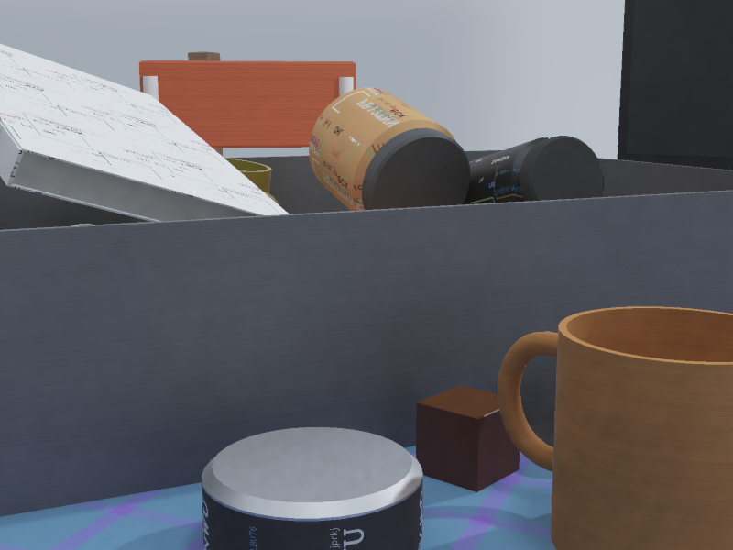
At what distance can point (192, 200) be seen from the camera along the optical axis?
518 millimetres

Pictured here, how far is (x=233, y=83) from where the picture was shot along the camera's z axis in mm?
1871

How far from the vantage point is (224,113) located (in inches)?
73.96

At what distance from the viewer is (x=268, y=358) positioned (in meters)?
0.441

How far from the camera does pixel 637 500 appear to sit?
1.102 ft

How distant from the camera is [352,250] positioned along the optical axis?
450 mm

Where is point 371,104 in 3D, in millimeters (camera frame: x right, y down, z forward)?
(4, -124, 696)

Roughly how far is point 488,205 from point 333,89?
146.9 cm

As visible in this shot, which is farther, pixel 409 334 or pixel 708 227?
pixel 708 227

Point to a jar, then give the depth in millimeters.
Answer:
(386, 154), 648 millimeters

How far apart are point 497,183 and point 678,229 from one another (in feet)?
0.499

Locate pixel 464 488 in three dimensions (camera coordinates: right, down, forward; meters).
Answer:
(0.044, 0.096, 0.432)

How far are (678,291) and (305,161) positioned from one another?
40.5 centimetres

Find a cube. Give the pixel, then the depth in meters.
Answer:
[464, 439], 0.427 meters

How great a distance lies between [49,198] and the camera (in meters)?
0.767

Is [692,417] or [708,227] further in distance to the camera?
[708,227]

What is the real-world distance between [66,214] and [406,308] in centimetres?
40.9

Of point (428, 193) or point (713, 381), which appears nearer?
point (713, 381)

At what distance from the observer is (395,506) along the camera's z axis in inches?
13.50
